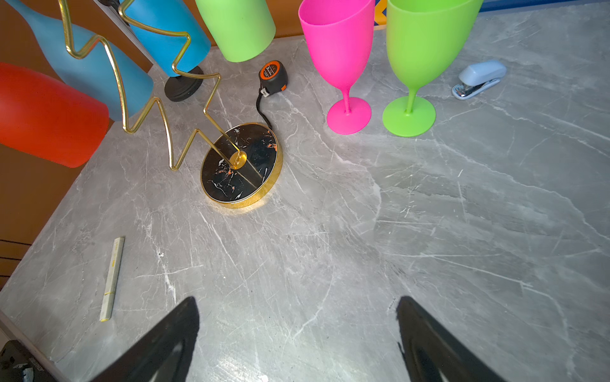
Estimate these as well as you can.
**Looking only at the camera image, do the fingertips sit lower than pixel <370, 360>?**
No

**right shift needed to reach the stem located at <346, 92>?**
Yes

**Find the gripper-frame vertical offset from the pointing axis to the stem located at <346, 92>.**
Up: 2.5 inches

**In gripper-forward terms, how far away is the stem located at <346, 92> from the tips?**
~11.1 inches

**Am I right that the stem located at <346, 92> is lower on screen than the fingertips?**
No

